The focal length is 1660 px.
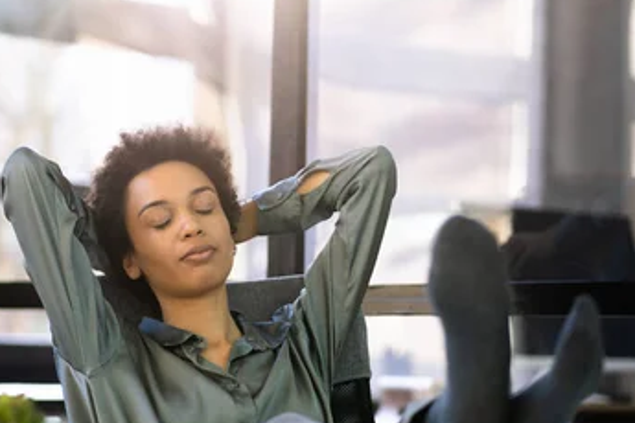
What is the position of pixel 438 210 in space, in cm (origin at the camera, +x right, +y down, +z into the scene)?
(30, 0, 405)

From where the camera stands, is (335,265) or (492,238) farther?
(335,265)

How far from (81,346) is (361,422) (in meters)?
0.51

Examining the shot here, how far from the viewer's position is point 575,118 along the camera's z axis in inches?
176

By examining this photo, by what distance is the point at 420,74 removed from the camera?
4207mm

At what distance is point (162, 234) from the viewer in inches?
105

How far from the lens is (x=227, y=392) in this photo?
2592mm

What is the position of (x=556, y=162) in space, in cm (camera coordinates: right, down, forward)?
(63, -13, 438)

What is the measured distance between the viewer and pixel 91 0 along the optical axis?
13.8ft

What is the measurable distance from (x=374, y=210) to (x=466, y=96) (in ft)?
5.20

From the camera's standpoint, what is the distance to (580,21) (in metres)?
4.53

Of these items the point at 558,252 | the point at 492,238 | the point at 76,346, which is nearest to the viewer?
the point at 492,238

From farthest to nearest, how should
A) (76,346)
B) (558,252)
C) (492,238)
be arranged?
(558,252) > (76,346) > (492,238)

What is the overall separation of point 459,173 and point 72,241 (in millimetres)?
1772

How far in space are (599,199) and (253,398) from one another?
1836 mm

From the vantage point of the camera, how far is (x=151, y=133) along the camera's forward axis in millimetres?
2809

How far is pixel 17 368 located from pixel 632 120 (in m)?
1.72

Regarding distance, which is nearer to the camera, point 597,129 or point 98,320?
point 98,320

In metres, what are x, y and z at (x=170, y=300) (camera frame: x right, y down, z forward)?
(-0.24, 0.15, 2.70)

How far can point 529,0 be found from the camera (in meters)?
4.43

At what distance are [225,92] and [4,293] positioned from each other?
0.74 metres

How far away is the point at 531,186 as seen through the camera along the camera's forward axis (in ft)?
13.9

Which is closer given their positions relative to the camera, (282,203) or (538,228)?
(282,203)
